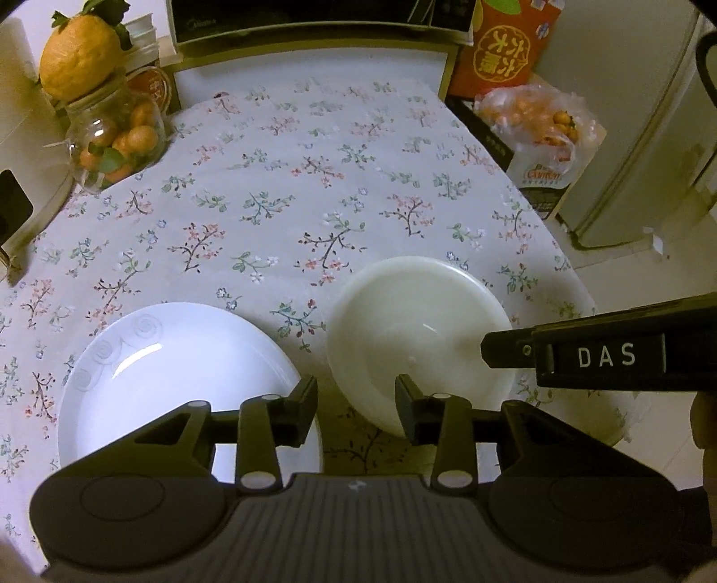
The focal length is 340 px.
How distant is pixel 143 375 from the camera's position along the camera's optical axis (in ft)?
0.617

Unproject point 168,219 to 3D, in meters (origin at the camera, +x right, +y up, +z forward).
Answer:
(-0.185, 0.084, 0.285)

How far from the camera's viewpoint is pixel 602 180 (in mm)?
601

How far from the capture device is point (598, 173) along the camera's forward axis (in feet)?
1.989

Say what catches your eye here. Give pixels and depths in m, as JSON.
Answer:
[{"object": "cream bowl", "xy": [416, 332], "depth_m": 0.199}, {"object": "box", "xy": [542, 130], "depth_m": 0.522}]

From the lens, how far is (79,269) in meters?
0.247

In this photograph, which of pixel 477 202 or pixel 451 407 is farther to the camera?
pixel 477 202

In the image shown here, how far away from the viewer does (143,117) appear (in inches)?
11.55

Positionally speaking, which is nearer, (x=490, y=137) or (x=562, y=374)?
(x=562, y=374)

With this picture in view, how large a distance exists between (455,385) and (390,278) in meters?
0.074

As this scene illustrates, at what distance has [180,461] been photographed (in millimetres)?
61

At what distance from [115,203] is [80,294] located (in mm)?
116

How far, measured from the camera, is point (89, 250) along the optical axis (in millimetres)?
258

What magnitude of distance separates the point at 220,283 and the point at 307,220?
0.098 m

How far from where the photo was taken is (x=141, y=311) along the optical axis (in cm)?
18.3

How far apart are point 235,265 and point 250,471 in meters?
0.229

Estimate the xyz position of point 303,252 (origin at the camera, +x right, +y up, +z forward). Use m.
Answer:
(-0.045, 0.044, 0.279)

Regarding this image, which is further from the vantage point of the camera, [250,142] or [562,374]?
[250,142]
